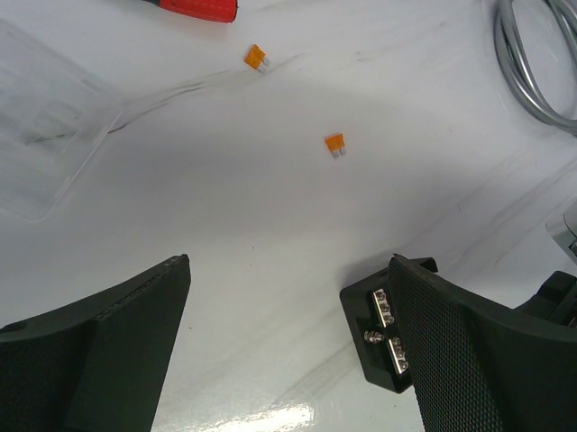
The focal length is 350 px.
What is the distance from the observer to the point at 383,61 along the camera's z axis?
0.367 meters

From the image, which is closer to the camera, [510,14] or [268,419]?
[268,419]

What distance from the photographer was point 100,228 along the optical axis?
0.220 metres

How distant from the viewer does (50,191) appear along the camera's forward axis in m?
0.210

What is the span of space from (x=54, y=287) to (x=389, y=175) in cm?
28.6

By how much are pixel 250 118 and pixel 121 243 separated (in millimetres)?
135

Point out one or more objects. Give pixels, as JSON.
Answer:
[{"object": "clear plastic cover", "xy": [50, 136]}]

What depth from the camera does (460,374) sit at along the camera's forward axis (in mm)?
88

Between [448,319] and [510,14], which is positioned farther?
[510,14]

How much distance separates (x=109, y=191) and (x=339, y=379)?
0.729 ft

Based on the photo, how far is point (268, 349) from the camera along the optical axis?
25.9 cm

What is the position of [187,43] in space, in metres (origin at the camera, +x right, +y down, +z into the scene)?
(-0.076, -0.132, 0.266)

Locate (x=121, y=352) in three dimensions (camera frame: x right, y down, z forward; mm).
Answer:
(-44, 35, 92)

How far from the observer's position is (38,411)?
6.6 cm

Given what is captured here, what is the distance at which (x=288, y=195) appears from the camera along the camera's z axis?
287 millimetres

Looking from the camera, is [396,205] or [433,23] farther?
[433,23]

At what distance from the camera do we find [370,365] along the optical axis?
0.287 m

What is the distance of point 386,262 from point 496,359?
25.8 cm
